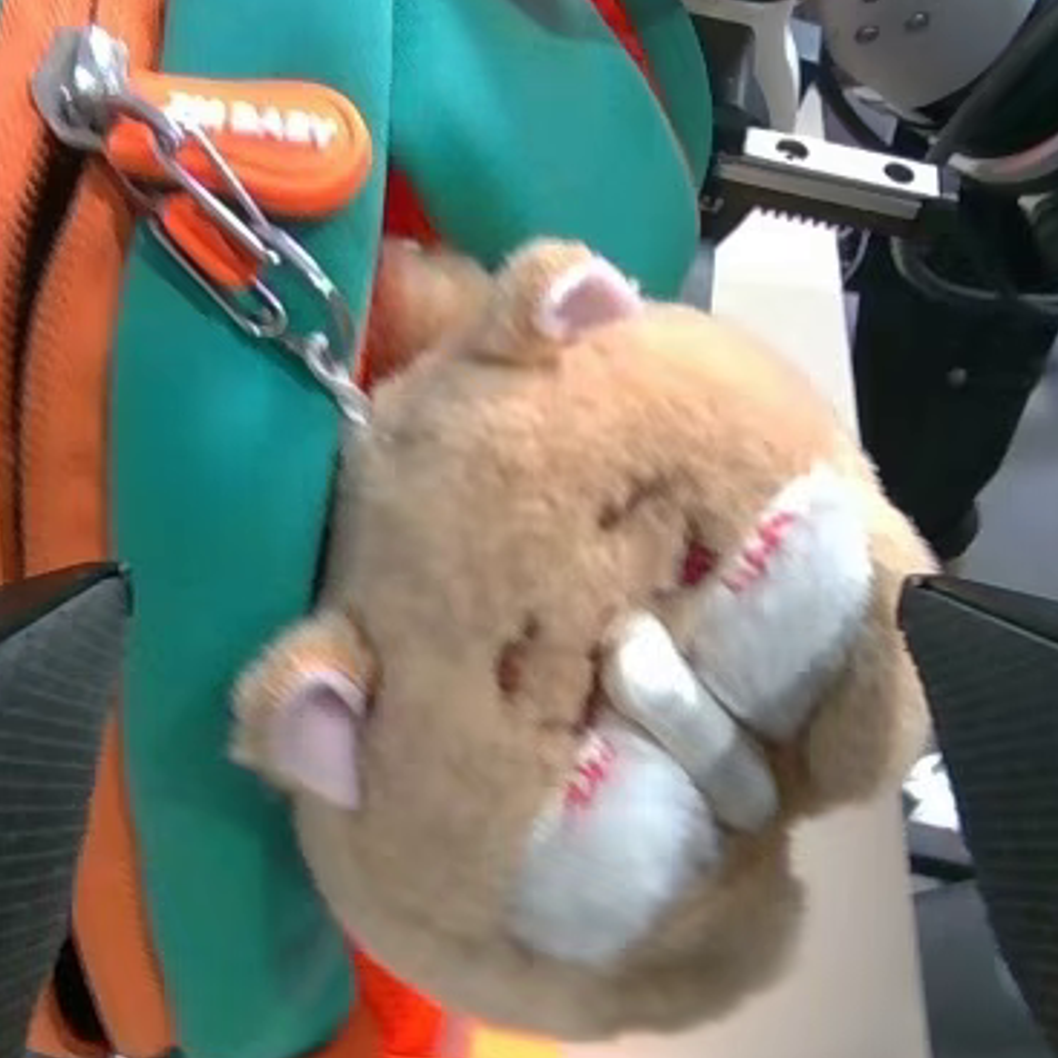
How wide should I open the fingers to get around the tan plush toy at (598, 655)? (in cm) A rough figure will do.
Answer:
6 cm
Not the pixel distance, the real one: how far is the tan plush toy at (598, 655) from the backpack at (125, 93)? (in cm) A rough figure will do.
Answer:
7 cm
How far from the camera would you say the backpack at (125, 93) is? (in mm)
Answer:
108 mm
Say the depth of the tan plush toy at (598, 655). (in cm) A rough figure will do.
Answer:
11 cm
